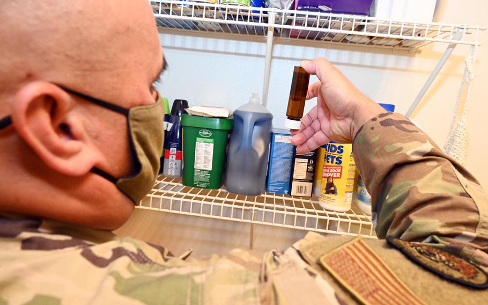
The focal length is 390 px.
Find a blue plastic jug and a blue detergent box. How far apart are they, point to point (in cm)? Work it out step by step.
Blue plastic jug: pixel (249, 148), depth ≈ 107.5 cm
Blue detergent box: pixel (280, 162), depth ≈ 107.5 cm
Difference across the image ≈ 9.6 cm
Depth difference = 107.5 − 107.5 = 0.0 cm
Straight-line distance = √(difference across the image² + depth difference²) = √(9.6² + 0.0²) = 9.6 cm
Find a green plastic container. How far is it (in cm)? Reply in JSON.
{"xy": [205, 150], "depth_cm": 106.0}
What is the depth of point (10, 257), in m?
0.520
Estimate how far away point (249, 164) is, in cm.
107.4
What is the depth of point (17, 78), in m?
0.536
